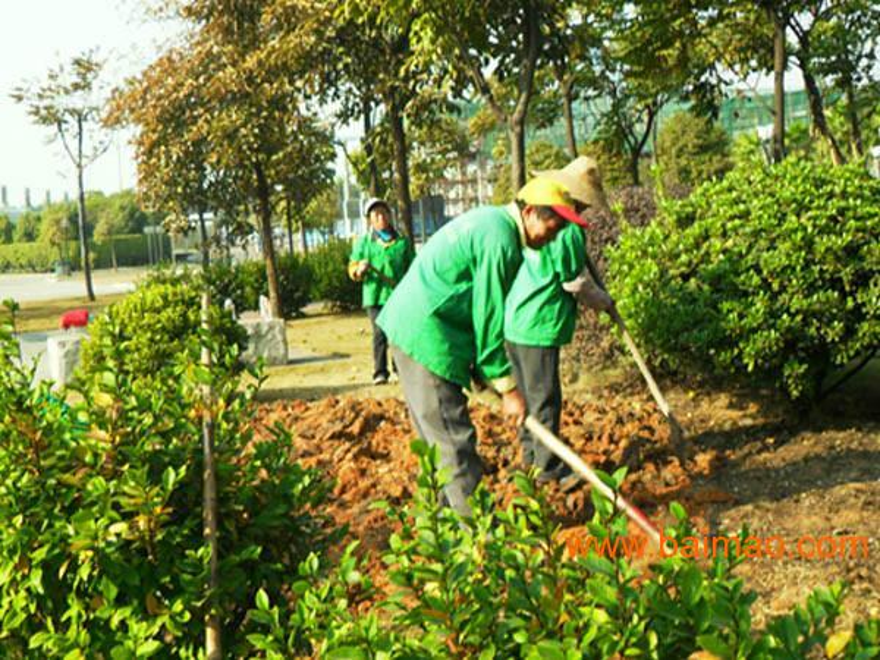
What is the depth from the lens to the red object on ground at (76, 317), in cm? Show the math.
Edge pixels: (60, 320), (89, 317)
True size across the view ~ 33.3 cm
Size in the image = sqrt((89 - 60)**2 + (320 - 317)**2) = 29 px
Focal length ~ 1010 px
Depth = focal length * true size / size in the image = 1010 * 33.3 / 29 = 1159.8 cm
